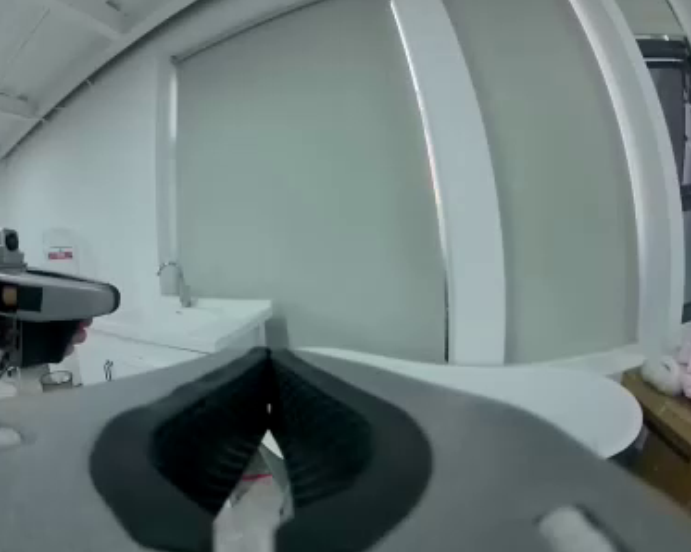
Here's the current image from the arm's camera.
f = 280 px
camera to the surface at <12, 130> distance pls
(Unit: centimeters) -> 188.5 centimeters
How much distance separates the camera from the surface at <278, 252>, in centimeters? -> 155.1 centimeters
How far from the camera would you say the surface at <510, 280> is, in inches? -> 52.5 inches
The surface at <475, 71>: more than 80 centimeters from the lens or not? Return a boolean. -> true
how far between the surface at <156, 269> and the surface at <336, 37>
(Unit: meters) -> 1.878 meters
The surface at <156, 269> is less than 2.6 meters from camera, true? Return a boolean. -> true
